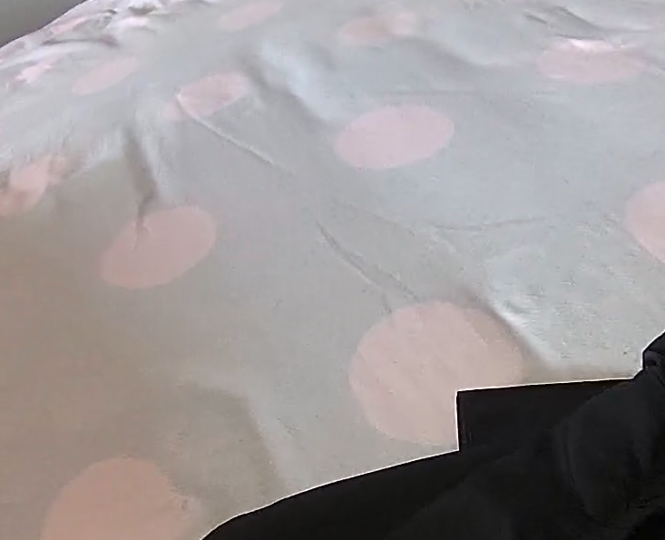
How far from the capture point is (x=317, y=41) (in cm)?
56.6

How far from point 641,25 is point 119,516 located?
49.7 centimetres

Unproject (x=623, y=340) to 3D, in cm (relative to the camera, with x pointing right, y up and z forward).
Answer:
(12.0, -2.7, 26.0)

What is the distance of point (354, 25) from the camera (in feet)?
1.89

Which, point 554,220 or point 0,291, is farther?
point 0,291

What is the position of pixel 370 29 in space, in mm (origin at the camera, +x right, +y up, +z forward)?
(24, 209, 562)

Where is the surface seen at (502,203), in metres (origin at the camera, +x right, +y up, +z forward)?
(0.086, 0.036, 0.343)

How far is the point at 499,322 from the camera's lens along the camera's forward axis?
28.4 centimetres

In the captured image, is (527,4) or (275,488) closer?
(275,488)

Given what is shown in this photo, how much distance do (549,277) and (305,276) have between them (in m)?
0.12

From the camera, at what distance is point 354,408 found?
0.27 meters

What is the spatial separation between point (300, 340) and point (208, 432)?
5.9cm

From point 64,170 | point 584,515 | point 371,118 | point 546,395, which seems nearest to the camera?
point 584,515

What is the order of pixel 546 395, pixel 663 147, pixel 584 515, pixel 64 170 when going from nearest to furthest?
1. pixel 584 515
2. pixel 546 395
3. pixel 663 147
4. pixel 64 170

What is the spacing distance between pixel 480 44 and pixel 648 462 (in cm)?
39.0

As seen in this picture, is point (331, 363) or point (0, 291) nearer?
point (331, 363)

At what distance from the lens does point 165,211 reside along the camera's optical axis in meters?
0.41

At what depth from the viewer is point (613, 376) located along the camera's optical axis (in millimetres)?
248

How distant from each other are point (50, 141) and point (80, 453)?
365mm

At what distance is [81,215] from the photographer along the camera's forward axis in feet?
1.45

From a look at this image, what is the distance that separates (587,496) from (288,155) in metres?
0.30

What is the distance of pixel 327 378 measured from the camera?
284 millimetres

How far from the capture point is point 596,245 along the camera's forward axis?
12.03 inches
